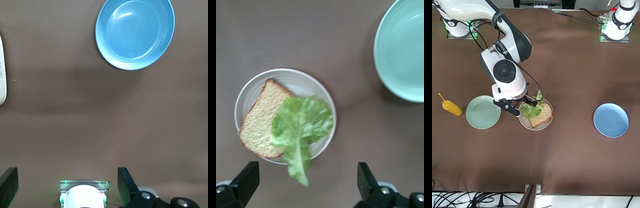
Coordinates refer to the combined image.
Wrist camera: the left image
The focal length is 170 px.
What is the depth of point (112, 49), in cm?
45.4
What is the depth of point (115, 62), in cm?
45.6
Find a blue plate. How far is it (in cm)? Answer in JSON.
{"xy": [134, 32], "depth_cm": 44.0}
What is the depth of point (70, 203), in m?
0.613
